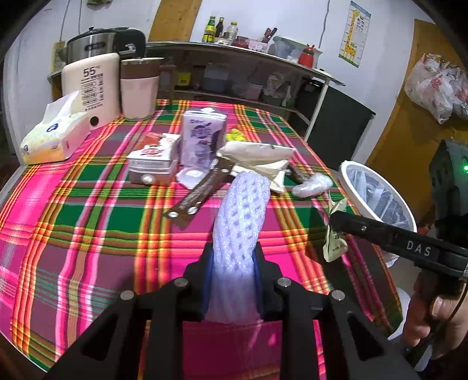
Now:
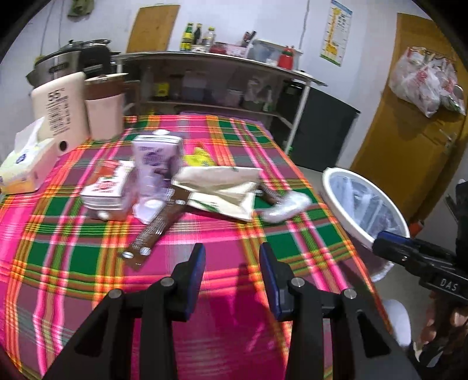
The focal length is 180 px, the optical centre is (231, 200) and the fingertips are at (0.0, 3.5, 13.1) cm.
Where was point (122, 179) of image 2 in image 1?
[168, 148]
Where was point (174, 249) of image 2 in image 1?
[218, 211]
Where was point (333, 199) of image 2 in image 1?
[350, 186]
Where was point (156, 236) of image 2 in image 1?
[202, 197]
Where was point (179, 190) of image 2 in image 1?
[223, 160]
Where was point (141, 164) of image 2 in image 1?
[188, 136]
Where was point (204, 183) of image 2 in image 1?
[245, 157]
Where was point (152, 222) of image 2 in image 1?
[197, 187]
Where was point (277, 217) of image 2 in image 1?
[305, 192]
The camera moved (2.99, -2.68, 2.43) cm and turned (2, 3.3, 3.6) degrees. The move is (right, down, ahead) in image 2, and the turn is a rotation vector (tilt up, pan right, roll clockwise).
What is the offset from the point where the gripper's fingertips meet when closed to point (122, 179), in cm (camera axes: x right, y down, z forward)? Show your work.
In image 1: (168, 148)
Lens distortion: too large to triangulate
Depth by eye ≈ 16.6 cm
Right of the camera ≈ -11.6 cm
Down from the camera ≈ -2.2 cm
Offset = (right, down, depth) - fingertips = (-11.6, -2.2, 16.6) - (0.0, 3.5, 13.1) = (-11.6, -5.7, 3.5) cm
Between the fingers? no
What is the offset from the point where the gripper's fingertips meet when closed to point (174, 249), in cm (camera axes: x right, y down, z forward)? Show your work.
In image 1: (218, 211)
Lens distortion: too large to triangulate
Depth by eye ≈ 15.8 cm
Right of the camera ≈ -5.3 cm
Down from the camera ≈ 4.5 cm
Offset = (right, down, depth) - fingertips = (-5.3, 4.5, 15.8) - (0.0, 3.5, 13.1) = (-5.3, 1.0, 2.7) cm
Between the fingers? no
